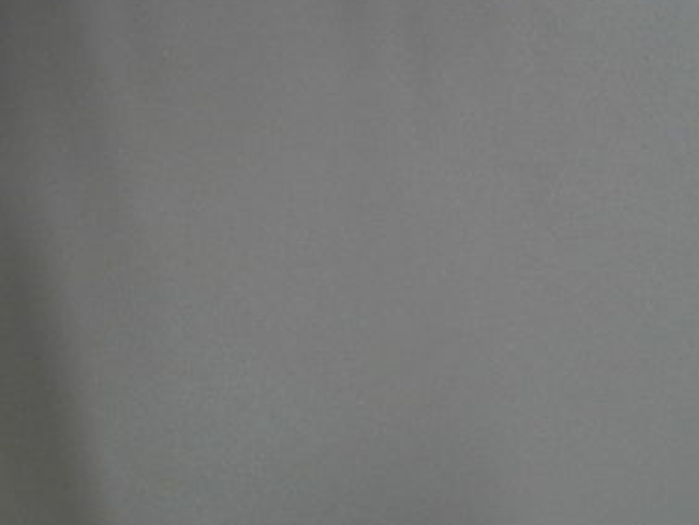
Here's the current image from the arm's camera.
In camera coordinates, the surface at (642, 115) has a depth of 33.7 cm.
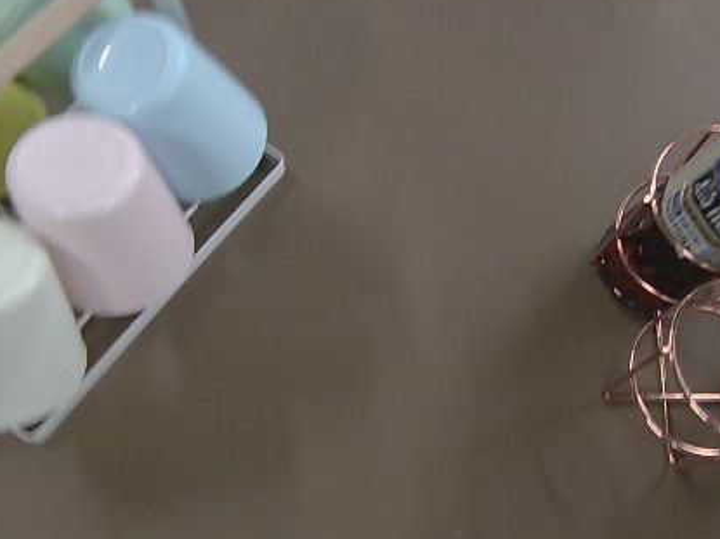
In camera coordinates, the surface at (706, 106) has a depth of 55.6 cm.
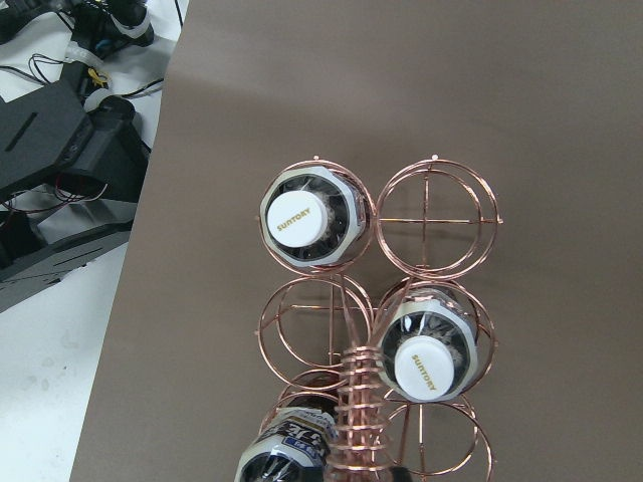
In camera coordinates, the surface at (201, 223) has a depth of 47.9 cm.
